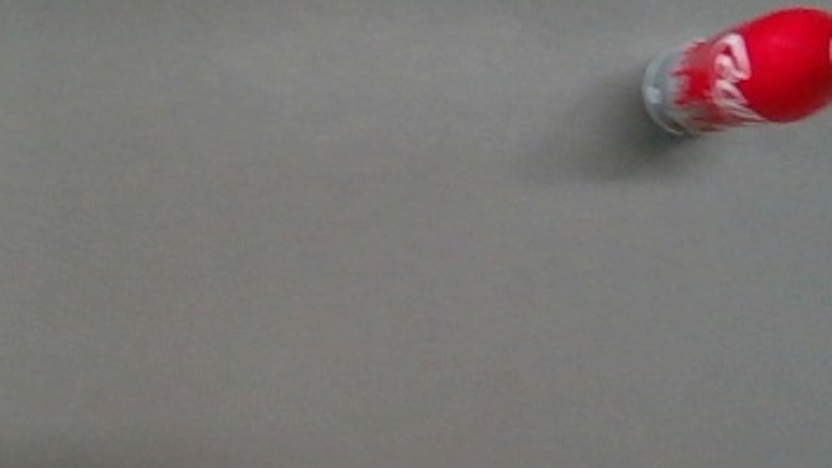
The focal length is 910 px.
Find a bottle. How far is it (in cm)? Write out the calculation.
Location: (783, 67)
Edge pixels: (769, 15), (808, 115)
Size in the image = √((808 - 769)² + (115 - 15)²) = 107 px
Physical size ≈ 4.9 cm
Distance = focal length · physical size / size in the image = 910 · 4.9 / 107 = 41.7 cm
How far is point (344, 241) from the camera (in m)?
0.52
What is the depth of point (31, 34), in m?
0.49
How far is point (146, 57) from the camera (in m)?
0.50
